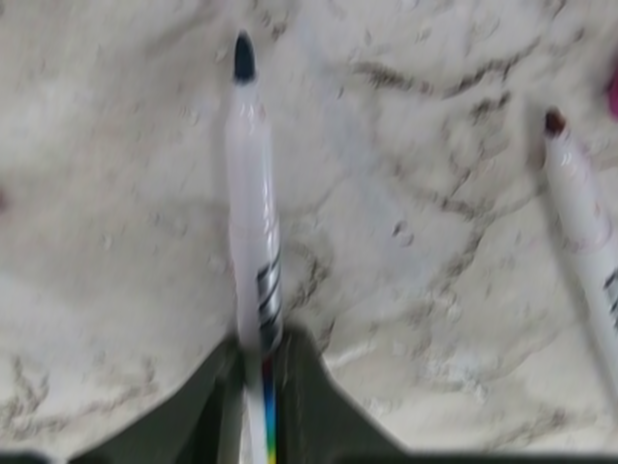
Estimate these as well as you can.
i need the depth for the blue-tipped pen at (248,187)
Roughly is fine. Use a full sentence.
The z-distance from the camera to the blue-tipped pen at (248,187) is 11 cm.

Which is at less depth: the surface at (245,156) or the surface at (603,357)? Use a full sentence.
The surface at (245,156) and the surface at (603,357) differ in depth, and the closer of them is the surface at (245,156).

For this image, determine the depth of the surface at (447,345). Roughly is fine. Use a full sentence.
The depth of the surface at (447,345) is 15 cm.

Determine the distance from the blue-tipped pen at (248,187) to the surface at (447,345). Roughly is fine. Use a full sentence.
The Euclidean distance from the blue-tipped pen at (248,187) to the surface at (447,345) measures 7 cm.

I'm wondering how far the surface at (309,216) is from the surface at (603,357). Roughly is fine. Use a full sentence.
The vector from the surface at (603,357) to the surface at (309,216) has a length of 9 cm.

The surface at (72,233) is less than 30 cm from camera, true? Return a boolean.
true

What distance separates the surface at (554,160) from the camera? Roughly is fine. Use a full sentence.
The scene depth at the surface at (554,160) is 11 cm.

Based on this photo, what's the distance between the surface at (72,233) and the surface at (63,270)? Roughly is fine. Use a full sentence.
In the real scene, the surface at (72,233) and the surface at (63,270) are separated by 1 cm, point to point.

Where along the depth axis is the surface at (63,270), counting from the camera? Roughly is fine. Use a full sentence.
From the lens, the surface at (63,270) is about 13 cm away.

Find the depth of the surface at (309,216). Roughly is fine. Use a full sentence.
From where the picture was taken, the surface at (309,216) is about 12 cm away.

